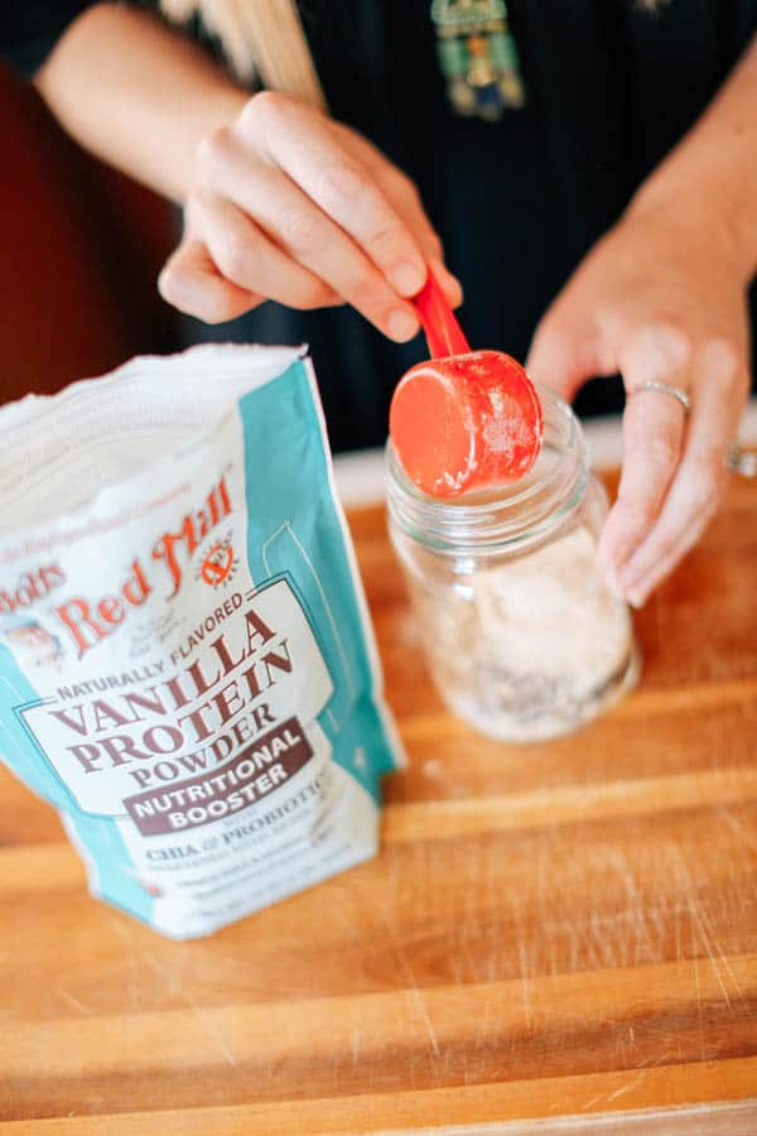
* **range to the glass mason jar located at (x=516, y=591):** 51.8 centimeters.
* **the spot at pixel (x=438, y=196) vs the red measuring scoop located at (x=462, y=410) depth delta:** 21.0 centimeters.
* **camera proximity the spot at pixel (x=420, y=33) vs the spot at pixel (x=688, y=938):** The spot at pixel (x=688, y=938).
